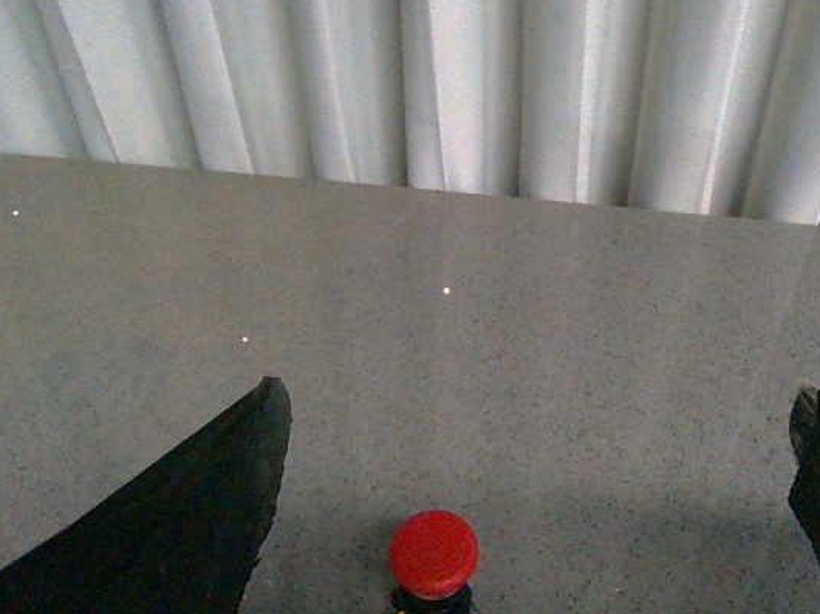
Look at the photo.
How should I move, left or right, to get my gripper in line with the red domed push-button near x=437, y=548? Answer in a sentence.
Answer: Relative to my fingers, the red domed push-button near x=437, y=548 is on my left.
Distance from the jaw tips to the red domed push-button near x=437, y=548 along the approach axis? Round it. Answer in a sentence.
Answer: The forward distance from the fingertips along the tool axis to the red domed push-button near x=437, y=548 is 0.09m.
